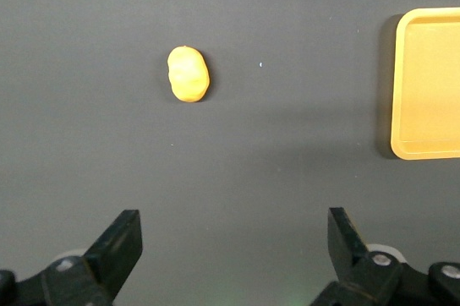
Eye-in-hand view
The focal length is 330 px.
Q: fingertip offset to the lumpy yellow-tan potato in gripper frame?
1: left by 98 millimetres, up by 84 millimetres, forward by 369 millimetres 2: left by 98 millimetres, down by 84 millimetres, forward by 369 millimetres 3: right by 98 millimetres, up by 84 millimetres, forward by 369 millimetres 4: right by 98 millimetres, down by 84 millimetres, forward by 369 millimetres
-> 1
